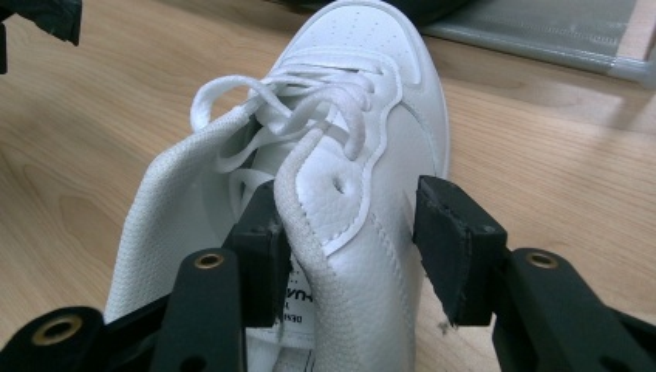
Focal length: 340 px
Query: Does the camera see the spot at (104, 90) at a greater distance than the spot at (82, 48)? Write 1 for yes and 0 for no.
Result: 0
Query: Does the camera see the spot at (495, 233) at a greater distance than the spot at (51, 47)? Write 1 for yes and 0 for no.
Result: 0
Query: Does the camera see the spot at (554, 98) at a greater distance than the spot at (325, 58)? Write 1 for yes and 0 for no.
Result: 1
Query: Tell me how far into the scene the spot at (635, 19) sits, measured from the camera.
Result: 0.223 m
Query: I need the actual distance from the spot at (104, 90) to the spot at (495, 233), not the on-screen one.
Result: 0.337 m
Query: Give an estimate of the distance between the spot at (51, 47) and the spot at (325, 58).
Result: 0.370 m
